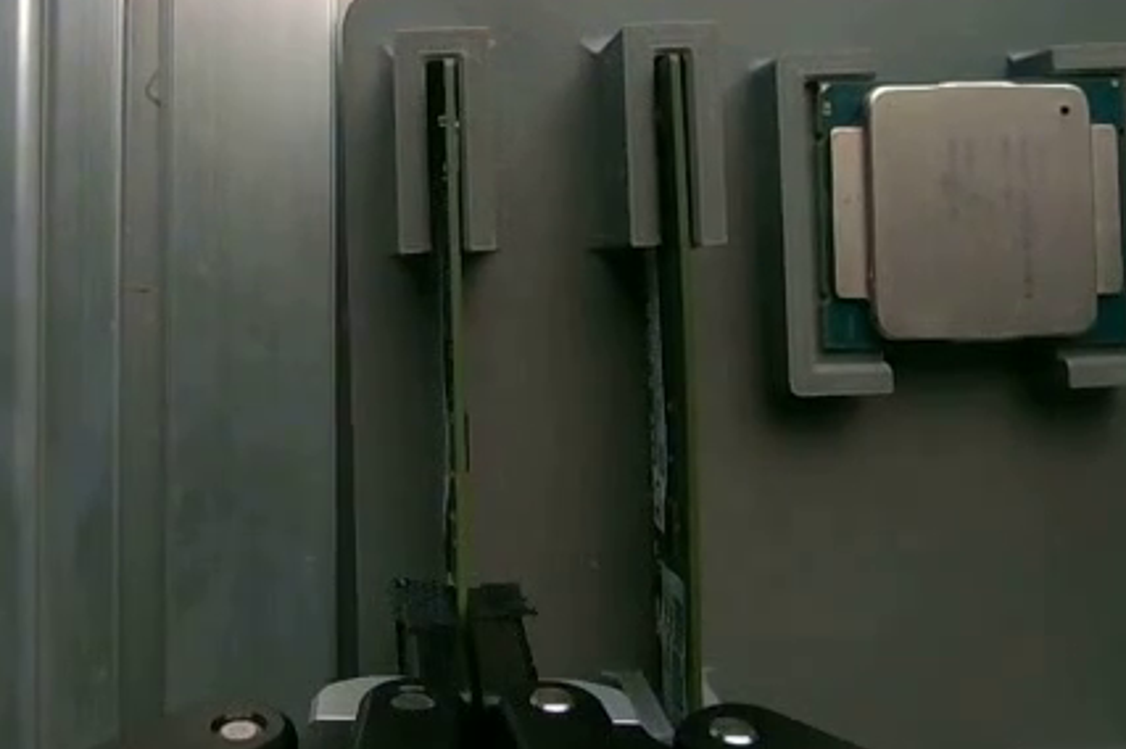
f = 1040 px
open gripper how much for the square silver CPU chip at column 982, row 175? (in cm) Roughly 3.8 cm.
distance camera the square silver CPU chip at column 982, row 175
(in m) Approximately 0.170 m.
